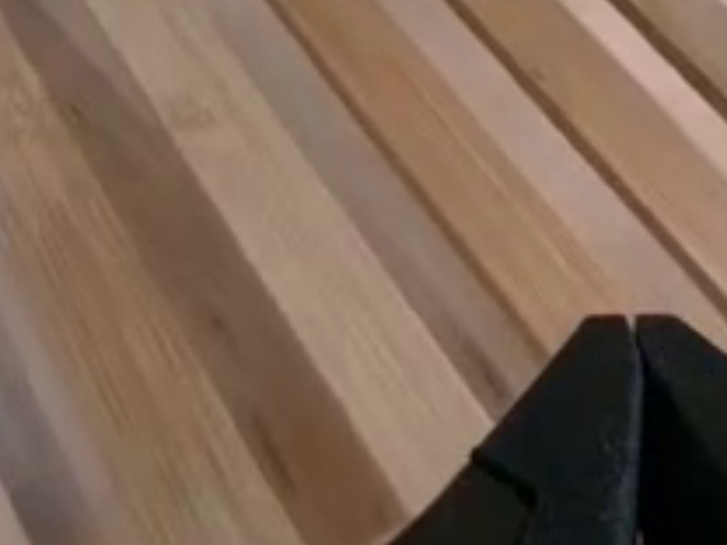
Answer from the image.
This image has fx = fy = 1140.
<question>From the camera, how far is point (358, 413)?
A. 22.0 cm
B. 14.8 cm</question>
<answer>B. 14.8 cm</answer>
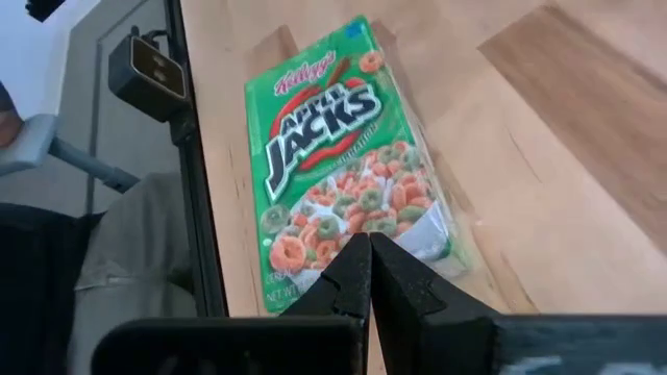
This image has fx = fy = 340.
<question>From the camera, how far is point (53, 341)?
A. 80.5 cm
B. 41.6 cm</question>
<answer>B. 41.6 cm</answer>
